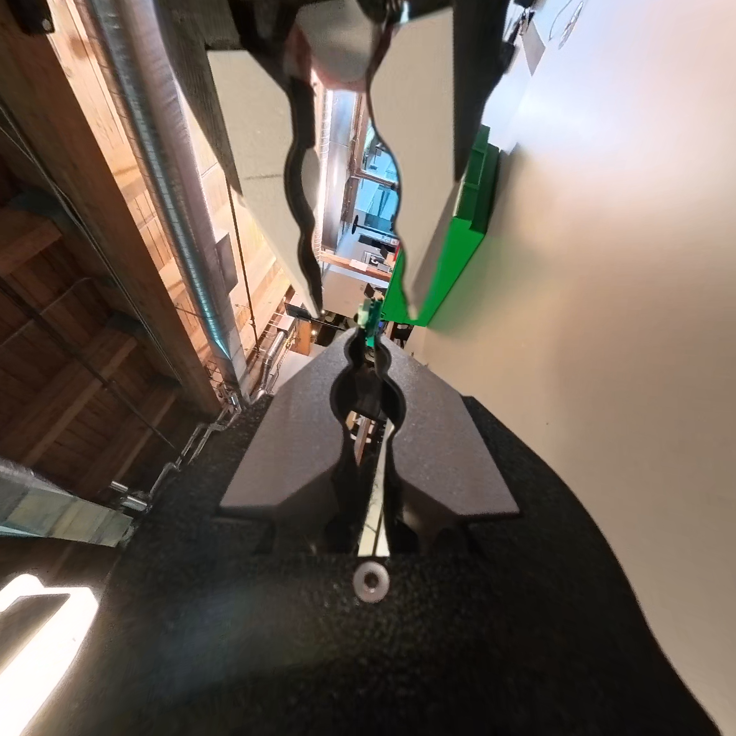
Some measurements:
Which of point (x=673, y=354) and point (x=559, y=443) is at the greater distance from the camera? Point (x=559, y=443).
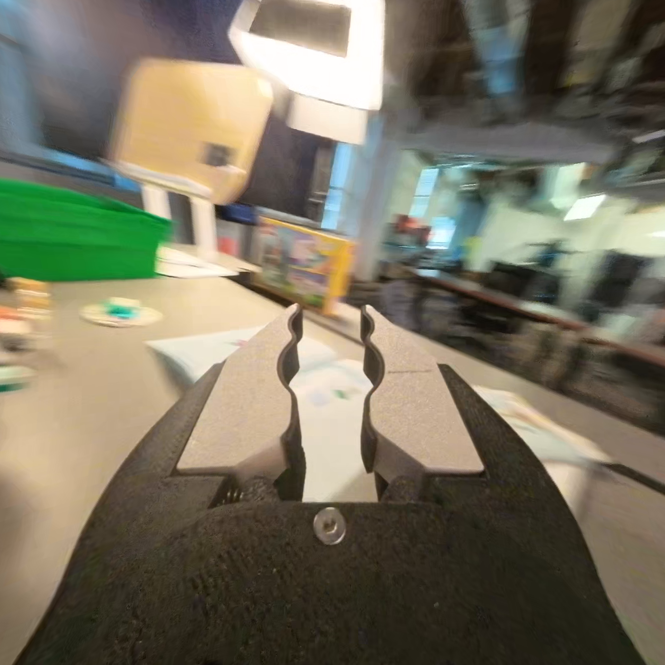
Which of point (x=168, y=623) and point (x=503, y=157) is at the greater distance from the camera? Point (x=503, y=157).
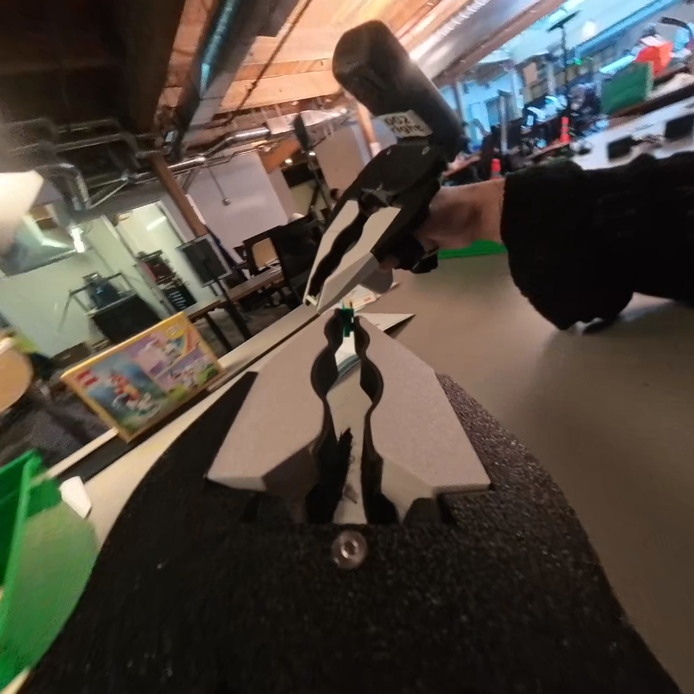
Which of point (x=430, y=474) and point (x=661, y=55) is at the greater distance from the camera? Point (x=661, y=55).
